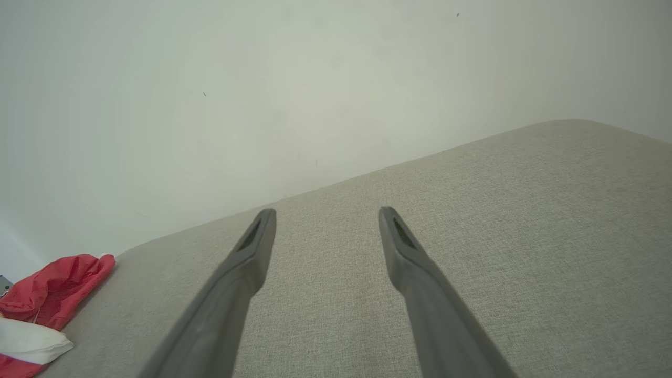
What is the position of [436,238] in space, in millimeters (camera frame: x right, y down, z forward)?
(107, 52, 270)

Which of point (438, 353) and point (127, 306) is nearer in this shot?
point (438, 353)

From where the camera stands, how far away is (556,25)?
50.0 cm

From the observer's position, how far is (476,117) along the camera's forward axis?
1.939 ft

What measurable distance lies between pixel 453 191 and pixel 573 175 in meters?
0.129

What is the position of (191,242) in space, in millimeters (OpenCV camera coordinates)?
(-266, 101, 477)

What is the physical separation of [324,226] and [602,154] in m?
0.363

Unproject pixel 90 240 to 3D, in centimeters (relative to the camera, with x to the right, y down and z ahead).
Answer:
(-82.8, 17.6, 84.6)

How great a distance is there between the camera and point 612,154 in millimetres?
299

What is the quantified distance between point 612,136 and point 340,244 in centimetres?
40.2

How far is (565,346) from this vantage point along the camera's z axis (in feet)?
0.527

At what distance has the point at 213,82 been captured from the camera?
59.4cm

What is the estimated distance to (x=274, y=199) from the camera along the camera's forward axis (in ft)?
2.376

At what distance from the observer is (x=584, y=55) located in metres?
0.518

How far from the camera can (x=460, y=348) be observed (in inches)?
2.23

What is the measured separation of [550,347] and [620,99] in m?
0.708

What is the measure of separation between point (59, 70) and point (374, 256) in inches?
34.36

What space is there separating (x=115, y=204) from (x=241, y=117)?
20.31 inches

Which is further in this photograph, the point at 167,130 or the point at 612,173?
the point at 167,130

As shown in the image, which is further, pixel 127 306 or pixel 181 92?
pixel 181 92

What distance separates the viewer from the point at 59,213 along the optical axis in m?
0.803

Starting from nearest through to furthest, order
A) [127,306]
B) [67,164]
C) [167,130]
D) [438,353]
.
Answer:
1. [438,353]
2. [127,306]
3. [167,130]
4. [67,164]

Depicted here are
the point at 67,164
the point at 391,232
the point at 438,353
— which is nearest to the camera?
the point at 438,353
